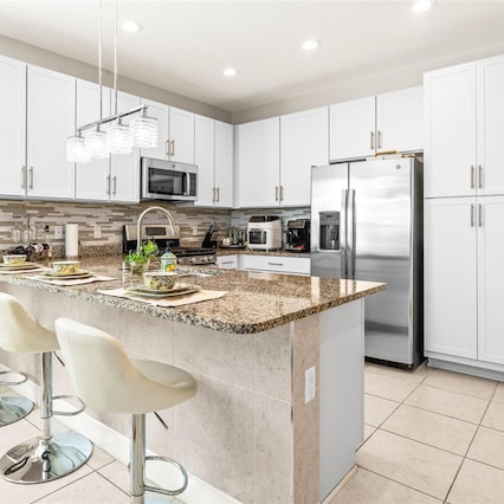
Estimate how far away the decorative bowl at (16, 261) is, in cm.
265.8
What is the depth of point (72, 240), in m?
3.627
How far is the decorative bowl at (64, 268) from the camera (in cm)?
222.9
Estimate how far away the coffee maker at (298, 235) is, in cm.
453.9
